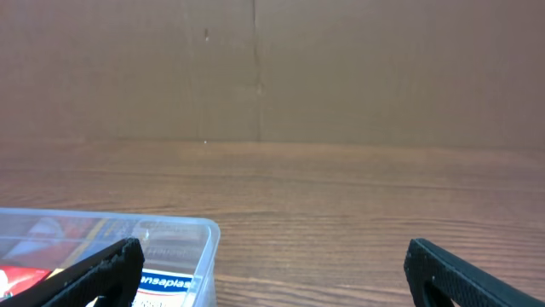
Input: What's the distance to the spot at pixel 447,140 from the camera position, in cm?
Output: Around 58.7 centimeters.
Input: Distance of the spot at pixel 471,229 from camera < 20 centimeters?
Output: No.
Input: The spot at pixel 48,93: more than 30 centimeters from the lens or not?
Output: Yes.
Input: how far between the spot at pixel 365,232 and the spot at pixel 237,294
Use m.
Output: Around 0.184 meters.
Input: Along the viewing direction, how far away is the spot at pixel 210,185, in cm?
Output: Around 47.8 centimeters.
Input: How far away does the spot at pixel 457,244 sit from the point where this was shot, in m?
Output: Around 0.342 meters.
